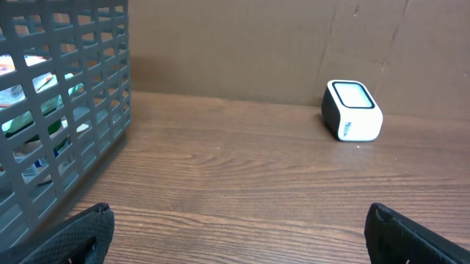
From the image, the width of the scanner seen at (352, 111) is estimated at 11.3 centimeters.
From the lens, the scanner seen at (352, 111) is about 45.7 centimeters away.
